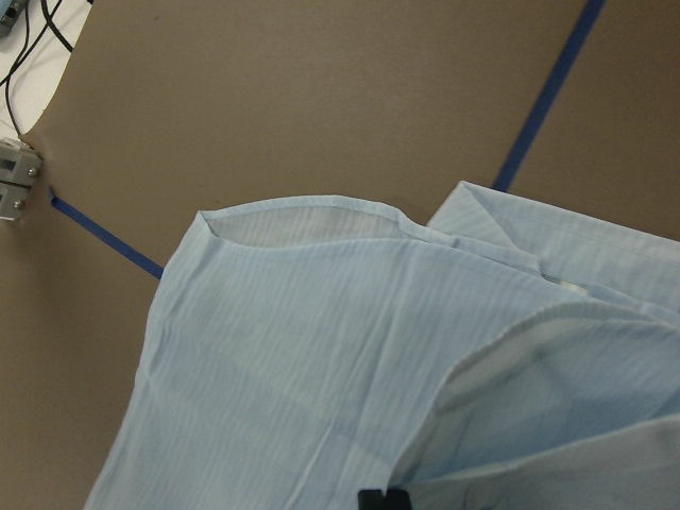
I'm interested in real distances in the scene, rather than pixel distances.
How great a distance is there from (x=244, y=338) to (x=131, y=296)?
0.375 ft

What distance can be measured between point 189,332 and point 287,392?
0.094m

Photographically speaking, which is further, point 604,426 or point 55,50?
point 55,50

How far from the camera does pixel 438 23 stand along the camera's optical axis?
0.331 metres

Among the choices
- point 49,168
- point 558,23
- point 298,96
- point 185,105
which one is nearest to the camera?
point 558,23

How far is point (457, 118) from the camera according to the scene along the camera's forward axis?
1.054 feet

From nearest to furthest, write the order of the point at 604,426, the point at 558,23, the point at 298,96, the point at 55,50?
the point at 604,426 → the point at 558,23 → the point at 298,96 → the point at 55,50

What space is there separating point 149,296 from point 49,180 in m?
0.156

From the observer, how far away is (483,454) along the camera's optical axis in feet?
0.827

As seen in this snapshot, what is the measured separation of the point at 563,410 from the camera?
0.865 feet

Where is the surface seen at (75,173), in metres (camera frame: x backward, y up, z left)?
(-0.437, 0.071, 0.236)

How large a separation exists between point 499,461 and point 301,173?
0.226 meters

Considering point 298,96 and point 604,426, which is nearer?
point 604,426

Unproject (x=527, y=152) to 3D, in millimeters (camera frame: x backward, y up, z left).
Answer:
(-305, 63, -115)

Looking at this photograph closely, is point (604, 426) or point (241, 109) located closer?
point (604, 426)

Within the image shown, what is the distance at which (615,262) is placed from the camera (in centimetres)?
28.0

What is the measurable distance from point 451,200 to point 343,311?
0.340ft

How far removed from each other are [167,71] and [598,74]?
32.5 centimetres

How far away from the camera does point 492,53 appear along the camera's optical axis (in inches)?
12.45

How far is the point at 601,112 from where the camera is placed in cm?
29.2

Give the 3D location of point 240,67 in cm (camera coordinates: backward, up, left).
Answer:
(-38.6, 14.6, 7.9)

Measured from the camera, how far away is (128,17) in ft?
1.417

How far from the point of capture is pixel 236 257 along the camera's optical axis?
14.60 inches
